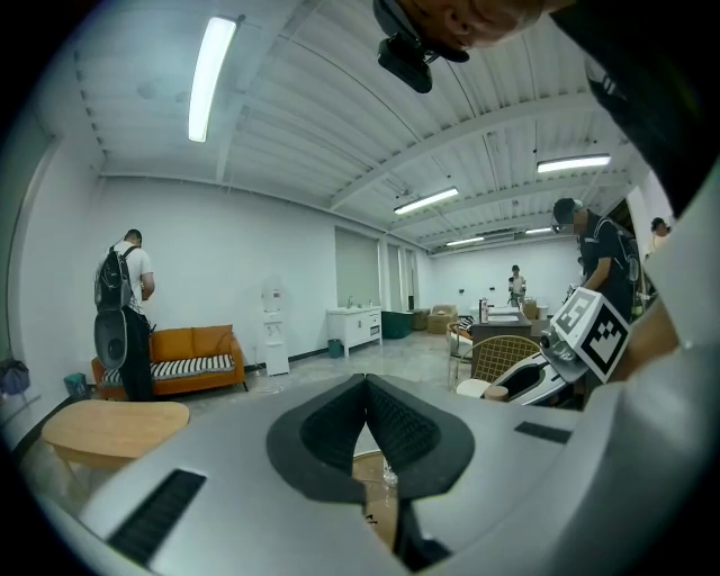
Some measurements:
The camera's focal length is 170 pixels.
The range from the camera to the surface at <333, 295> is three hundred twenty-one centimetres.
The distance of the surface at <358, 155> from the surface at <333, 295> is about two hundred thirty-five centimetres.
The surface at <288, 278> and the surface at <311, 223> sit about one hundred thirteen centimetres from each other.
